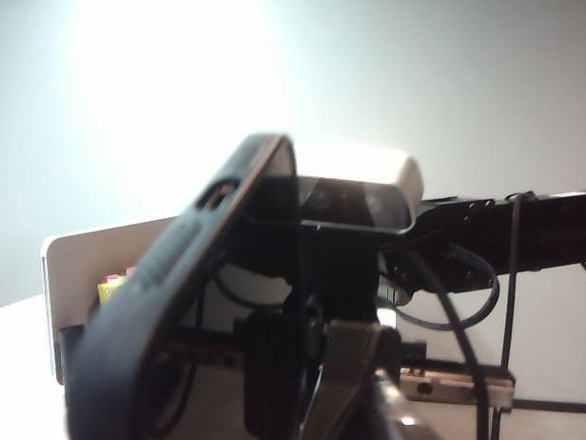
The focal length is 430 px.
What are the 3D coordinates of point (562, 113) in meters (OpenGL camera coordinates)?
(0.997, 0.392, -1.583)

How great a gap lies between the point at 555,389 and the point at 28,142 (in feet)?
9.362

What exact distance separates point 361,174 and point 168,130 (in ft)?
6.504

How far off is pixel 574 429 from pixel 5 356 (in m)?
2.259

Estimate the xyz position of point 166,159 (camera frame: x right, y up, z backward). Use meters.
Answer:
(-0.597, 0.284, -2.053)

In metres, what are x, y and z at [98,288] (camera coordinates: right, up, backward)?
(-0.453, -0.159, -1.022)

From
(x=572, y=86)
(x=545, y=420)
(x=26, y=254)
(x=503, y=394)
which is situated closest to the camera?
(x=503, y=394)

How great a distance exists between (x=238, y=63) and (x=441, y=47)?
2.727 ft

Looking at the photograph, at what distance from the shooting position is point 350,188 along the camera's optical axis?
6.70 inches

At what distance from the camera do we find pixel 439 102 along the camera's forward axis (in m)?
1.685

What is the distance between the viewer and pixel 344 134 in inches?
70.66

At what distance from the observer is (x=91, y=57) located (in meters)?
2.039

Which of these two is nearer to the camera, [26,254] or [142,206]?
[142,206]

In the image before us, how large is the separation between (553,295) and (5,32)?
2.887 metres

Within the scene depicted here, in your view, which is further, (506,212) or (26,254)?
(26,254)

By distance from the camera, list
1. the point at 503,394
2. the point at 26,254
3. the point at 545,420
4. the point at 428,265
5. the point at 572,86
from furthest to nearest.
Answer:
1. the point at 26,254
2. the point at 545,420
3. the point at 572,86
4. the point at 428,265
5. the point at 503,394

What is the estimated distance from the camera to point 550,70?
5.150ft

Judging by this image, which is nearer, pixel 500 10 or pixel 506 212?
pixel 506 212

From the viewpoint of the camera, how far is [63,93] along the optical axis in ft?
6.919

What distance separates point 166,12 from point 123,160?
27.47 inches

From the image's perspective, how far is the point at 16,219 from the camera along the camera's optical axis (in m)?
2.344

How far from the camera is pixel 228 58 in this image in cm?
187.5

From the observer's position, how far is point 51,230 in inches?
90.76
